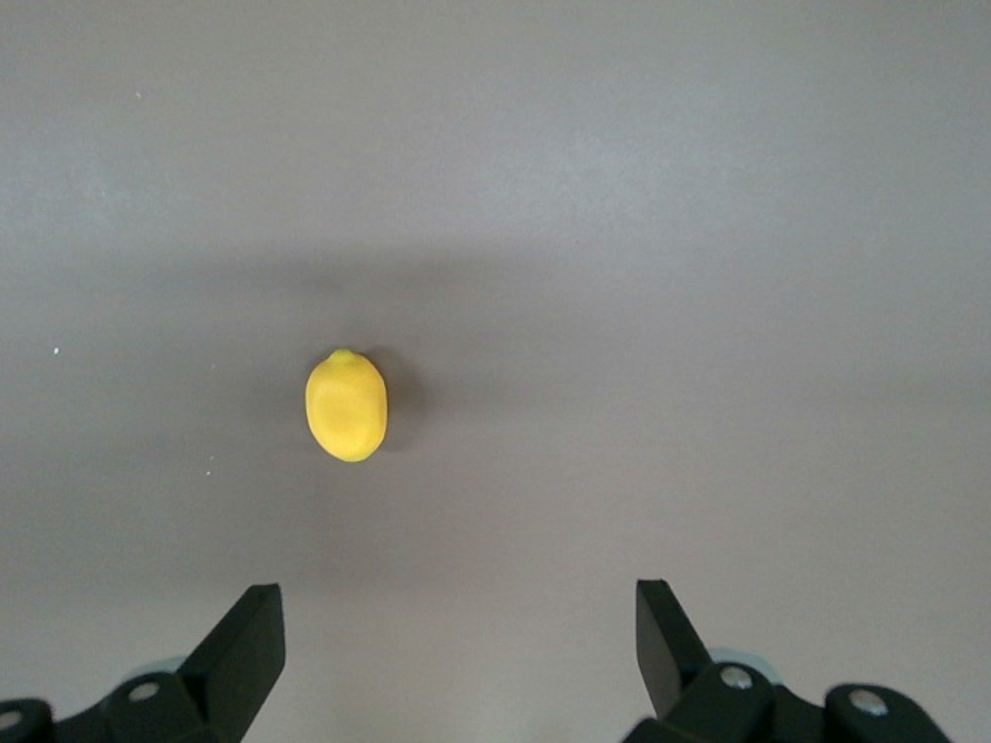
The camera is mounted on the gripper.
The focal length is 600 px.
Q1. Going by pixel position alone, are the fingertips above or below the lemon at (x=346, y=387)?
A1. In the picture, the fingertips are below the lemon at (x=346, y=387).

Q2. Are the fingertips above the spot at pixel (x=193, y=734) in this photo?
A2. Yes.

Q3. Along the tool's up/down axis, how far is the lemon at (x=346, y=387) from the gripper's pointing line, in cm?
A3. Offset is 1.6 centimetres up.

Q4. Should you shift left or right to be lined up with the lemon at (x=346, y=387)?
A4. My answer: left.

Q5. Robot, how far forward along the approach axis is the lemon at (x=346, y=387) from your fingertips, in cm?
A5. Looks like 29.3 centimetres.

